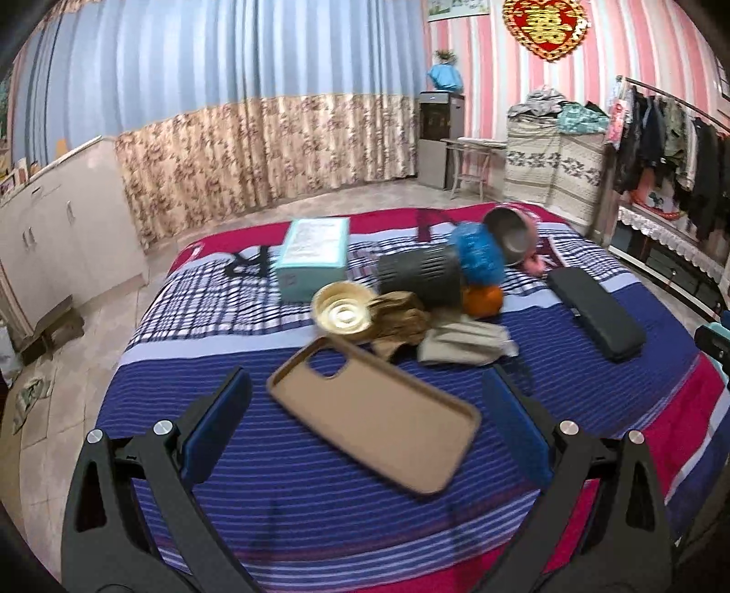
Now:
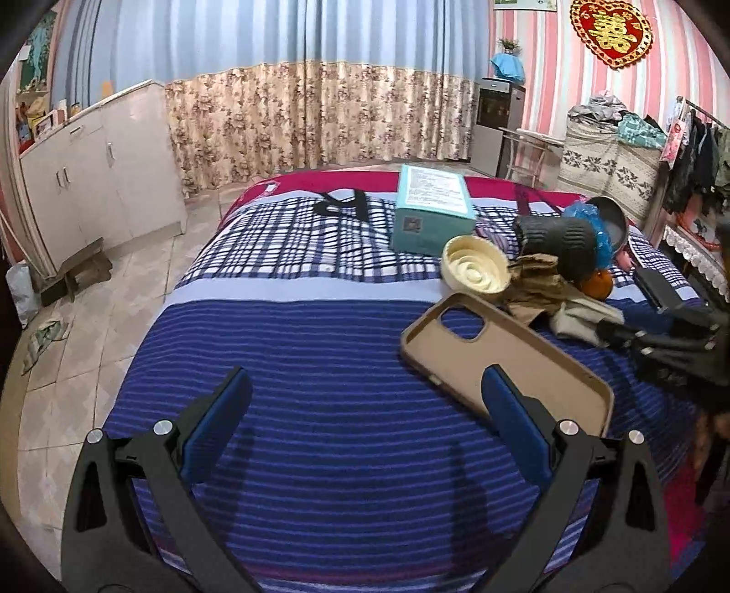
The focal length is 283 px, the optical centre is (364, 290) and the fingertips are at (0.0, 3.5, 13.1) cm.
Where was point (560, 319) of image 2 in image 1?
[424, 348]
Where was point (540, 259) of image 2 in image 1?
[391, 298]
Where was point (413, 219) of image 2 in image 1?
[290, 276]
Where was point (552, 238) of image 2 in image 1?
[406, 274]
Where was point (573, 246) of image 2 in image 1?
[430, 277]
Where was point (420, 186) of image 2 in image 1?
[301, 241]
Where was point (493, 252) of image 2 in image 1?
[363, 292]
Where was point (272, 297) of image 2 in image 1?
[186, 355]
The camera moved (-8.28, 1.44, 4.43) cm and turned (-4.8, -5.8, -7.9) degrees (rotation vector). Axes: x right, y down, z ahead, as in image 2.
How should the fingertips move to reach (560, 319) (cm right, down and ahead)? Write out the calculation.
In image 1: (424, 348)
Lens distortion: too large to triangulate
Estimated depth ~ 17.6 cm
Right of the camera ~ 14.9 cm
Down from the camera ~ 2.2 cm
Offset = (right, down, depth) - fingertips = (14.9, 2.2, 17.6) - (0.0, 3.5, 13.1) = (14.9, -1.3, 4.5) cm
Would closing now pinch that exact spot? no
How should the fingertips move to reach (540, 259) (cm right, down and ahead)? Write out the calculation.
In image 1: (391, 298)
Lens distortion: too large to triangulate
Estimated depth ~ 17.4 cm
Right of the camera ~ 12.6 cm
Down from the camera ~ -2.2 cm
Offset = (right, down, depth) - fingertips = (12.6, -2.2, 17.4) - (0.0, 3.5, 13.1) = (12.6, -5.7, 4.3) cm
Would closing now pinch that exact spot? no
